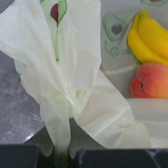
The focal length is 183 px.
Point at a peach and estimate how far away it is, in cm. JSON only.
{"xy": [155, 81], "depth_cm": 29.3}
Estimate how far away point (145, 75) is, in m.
0.305
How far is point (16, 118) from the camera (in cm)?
34.6
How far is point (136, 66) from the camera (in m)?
0.356
